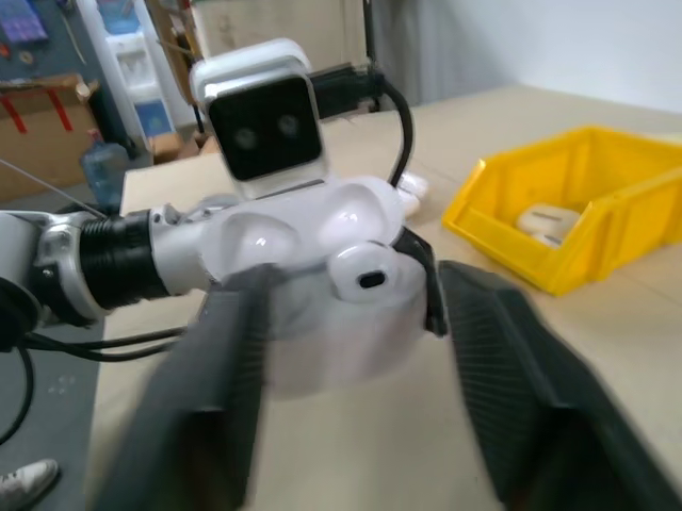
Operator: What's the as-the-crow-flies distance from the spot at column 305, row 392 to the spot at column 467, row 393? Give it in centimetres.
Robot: 4.5 cm
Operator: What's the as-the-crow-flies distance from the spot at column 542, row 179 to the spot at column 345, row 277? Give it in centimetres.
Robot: 36.1 cm
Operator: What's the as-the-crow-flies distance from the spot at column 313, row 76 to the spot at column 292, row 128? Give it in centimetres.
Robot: 2.5 cm
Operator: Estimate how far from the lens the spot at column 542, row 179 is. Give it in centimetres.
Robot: Roughly 39.6 cm.
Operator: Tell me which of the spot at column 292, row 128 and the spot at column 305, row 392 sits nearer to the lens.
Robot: That's the spot at column 305, row 392.
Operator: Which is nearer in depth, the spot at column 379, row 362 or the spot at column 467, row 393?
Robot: The spot at column 467, row 393, it seems.
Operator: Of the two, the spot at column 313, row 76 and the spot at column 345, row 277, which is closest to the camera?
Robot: That's the spot at column 345, row 277.
